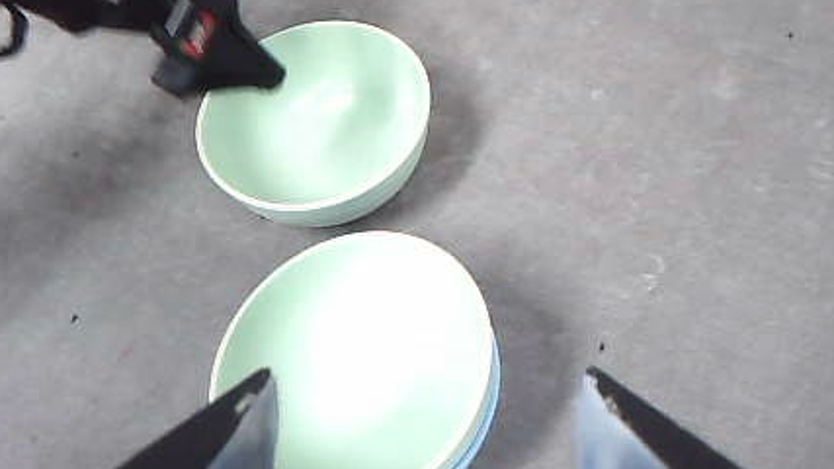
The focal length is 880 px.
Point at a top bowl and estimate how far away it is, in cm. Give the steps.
Position in the image: (321, 147)
Endpoints: (243, 200), (403, 45)
Size in pixels = √((403 − 243)² + (200 − 45)²) = 223 px
True size ≈ 12.9 cm
Depth = focal length × true size / size in pixels = 880 × 12.9 / 223 = 50.9 cm
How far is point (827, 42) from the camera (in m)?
0.530
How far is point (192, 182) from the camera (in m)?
0.553
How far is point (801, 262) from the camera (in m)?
0.459
